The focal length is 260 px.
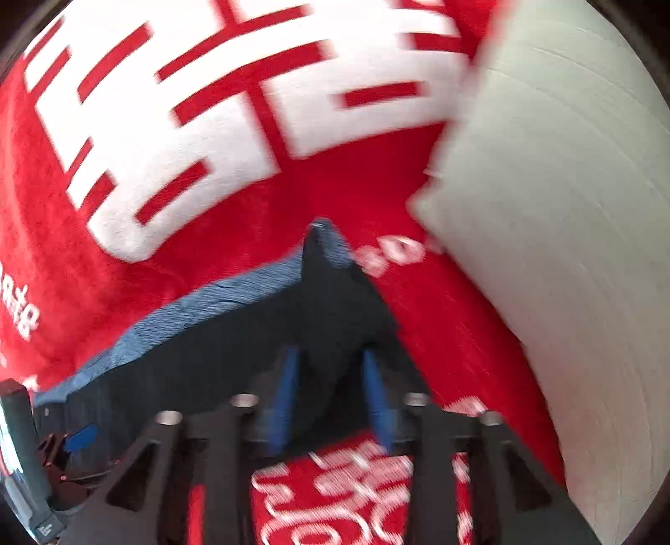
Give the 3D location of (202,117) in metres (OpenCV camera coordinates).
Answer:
(-0.096, -0.125, 0.143)

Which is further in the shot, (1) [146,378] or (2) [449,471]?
(1) [146,378]

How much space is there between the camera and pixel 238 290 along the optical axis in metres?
0.207

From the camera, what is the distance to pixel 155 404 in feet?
0.569

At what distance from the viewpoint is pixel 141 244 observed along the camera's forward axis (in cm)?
19.6

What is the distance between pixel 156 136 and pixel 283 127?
102 mm

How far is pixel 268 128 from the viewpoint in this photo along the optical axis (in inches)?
6.60

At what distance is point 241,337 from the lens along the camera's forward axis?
184 mm

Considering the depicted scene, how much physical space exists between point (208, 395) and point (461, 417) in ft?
0.559

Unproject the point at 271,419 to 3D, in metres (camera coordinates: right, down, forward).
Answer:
(-0.019, 0.042, 0.073)

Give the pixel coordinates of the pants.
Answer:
(331, 293)

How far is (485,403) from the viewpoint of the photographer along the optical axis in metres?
0.149

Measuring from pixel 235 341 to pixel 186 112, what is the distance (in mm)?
179

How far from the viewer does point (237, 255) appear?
0.746 ft

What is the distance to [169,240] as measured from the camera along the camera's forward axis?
0.684ft

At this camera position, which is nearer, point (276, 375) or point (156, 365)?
point (276, 375)

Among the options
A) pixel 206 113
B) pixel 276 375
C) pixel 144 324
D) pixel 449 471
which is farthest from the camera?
pixel 144 324

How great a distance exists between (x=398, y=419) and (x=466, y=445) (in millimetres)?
27
